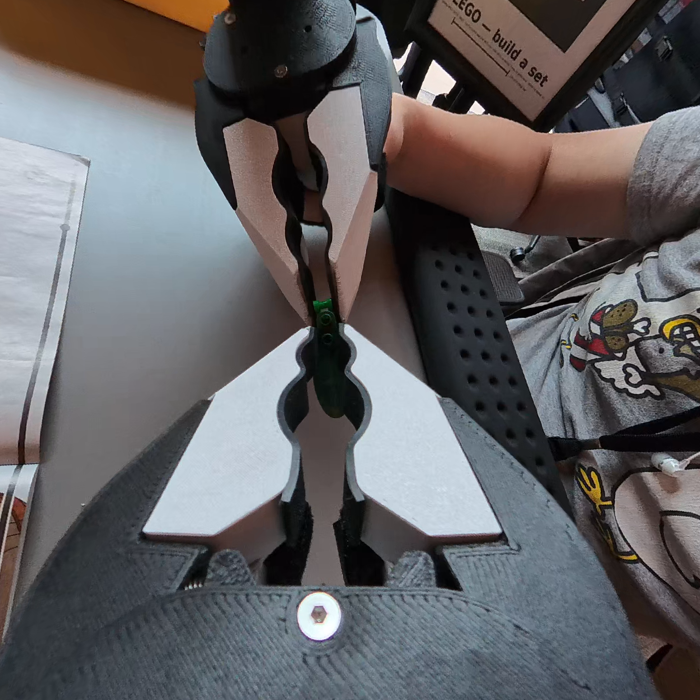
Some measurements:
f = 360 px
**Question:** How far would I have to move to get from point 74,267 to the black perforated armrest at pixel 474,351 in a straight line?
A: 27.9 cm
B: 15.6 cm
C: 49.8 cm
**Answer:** A: 27.9 cm

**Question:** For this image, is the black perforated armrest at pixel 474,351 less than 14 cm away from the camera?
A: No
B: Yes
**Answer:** A: No

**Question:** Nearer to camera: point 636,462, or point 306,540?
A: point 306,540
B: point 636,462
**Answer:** A: point 306,540

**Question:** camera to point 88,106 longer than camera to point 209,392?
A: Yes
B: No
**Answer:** A: Yes

